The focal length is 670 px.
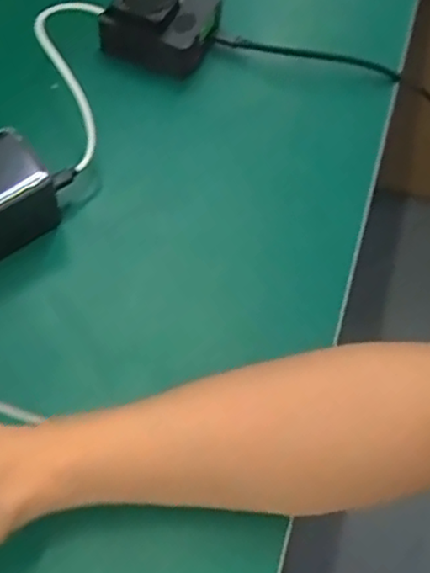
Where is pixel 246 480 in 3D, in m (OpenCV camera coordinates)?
(0.016, 0.099, 0.355)

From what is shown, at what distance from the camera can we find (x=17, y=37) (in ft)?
1.709

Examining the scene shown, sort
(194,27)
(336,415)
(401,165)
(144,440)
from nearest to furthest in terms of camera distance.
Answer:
(144,440) → (336,415) → (194,27) → (401,165)

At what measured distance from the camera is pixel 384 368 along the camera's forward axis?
351 millimetres

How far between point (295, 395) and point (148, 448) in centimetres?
8.2

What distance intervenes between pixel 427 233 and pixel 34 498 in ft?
4.207

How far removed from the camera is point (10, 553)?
344 millimetres

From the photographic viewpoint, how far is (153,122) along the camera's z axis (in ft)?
1.684

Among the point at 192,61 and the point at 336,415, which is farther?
the point at 192,61

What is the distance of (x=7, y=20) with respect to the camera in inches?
20.78

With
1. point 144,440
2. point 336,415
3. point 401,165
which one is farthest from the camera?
point 401,165

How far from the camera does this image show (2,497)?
295 mm

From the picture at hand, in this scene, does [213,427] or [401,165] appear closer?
[213,427]

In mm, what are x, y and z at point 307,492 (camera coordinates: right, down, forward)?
(47, 106, 363)

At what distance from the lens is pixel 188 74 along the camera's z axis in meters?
0.512

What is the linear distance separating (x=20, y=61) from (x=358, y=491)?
0.391 metres

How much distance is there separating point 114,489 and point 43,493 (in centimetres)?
3.3

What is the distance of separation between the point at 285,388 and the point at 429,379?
0.231 feet

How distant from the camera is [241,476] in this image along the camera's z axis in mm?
354

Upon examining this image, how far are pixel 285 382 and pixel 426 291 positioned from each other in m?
1.239

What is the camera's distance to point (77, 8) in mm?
501

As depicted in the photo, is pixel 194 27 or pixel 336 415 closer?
pixel 336 415

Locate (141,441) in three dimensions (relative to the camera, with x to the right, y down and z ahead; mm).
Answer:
(-35, 73, 325)
